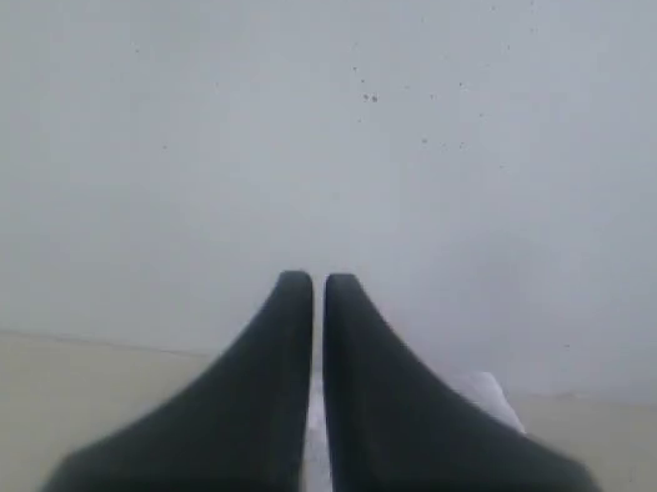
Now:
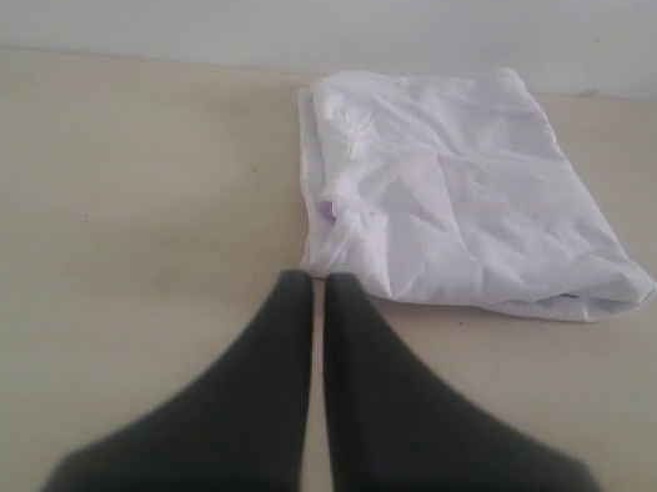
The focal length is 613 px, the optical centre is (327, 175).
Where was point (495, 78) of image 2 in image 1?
[473, 382]
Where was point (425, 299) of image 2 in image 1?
out of view
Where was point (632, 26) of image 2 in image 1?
[597, 335]
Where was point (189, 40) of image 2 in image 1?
[186, 333]
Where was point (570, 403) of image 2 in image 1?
out of view
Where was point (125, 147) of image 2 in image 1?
hidden
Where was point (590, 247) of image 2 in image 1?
out of view
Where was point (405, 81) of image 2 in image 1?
hidden
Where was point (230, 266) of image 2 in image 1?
out of view
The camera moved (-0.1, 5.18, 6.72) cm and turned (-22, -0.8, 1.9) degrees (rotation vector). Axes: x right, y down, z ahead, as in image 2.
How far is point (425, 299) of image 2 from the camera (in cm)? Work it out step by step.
Same point in image 1: out of view, so can't triangulate
Depth ~ 37.7 cm
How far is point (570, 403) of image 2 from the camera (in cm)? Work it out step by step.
Same point in image 1: out of view, so can't triangulate
Depth ~ 34.5 cm
